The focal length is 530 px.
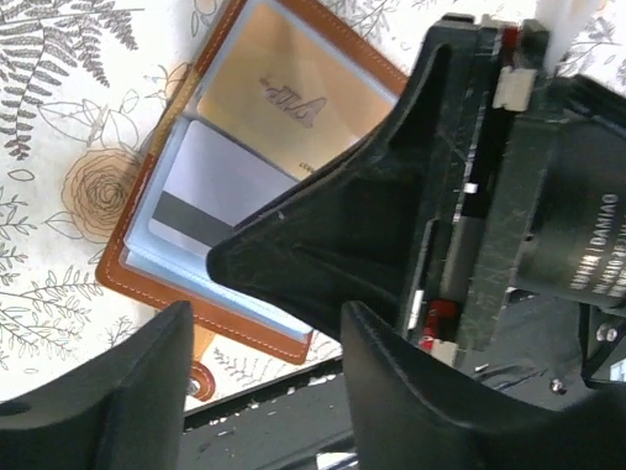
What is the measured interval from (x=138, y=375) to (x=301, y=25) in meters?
0.202

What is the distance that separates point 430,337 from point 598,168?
6.6 cm

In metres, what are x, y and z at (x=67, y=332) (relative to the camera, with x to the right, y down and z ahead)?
(-0.108, 0.042, 0.224)

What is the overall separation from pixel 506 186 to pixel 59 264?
6.96 inches

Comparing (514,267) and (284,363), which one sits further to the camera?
(284,363)

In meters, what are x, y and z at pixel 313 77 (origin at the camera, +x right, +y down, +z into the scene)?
(-0.001, -0.076, 0.256)

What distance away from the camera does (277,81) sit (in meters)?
0.247

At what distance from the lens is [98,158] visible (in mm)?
216

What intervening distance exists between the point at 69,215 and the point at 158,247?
39mm

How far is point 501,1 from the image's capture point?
305 mm

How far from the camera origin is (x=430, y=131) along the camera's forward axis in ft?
0.484

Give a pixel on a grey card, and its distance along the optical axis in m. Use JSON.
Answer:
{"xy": [214, 189], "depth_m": 0.234}

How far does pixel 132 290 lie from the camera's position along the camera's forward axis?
8.86 inches

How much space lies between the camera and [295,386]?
290mm

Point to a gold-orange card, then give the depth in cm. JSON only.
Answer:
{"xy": [306, 98], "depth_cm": 25.6}

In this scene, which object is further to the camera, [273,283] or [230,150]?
[230,150]

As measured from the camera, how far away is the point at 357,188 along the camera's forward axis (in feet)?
0.537

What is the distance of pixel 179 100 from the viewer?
22.8 cm

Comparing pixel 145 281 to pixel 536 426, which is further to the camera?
pixel 145 281
